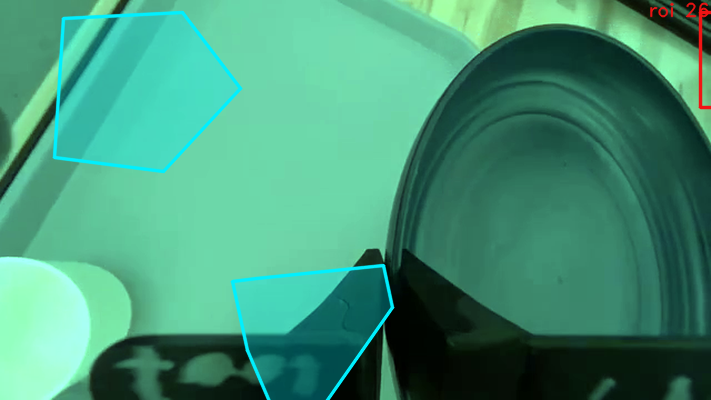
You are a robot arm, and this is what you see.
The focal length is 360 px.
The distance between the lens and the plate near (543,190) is 6.0 in.
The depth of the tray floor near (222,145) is 12.8 in.
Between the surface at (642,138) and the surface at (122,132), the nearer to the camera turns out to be the surface at (642,138).
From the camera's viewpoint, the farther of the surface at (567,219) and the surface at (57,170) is the surface at (57,170).
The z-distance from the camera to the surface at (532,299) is 5.7 in.
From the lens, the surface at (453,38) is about 15.5 in away.
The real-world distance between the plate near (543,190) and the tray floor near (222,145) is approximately 10.6 in.
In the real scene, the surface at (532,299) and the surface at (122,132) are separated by 13.0 in, point to point.
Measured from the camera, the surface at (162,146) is 12.3 in away.
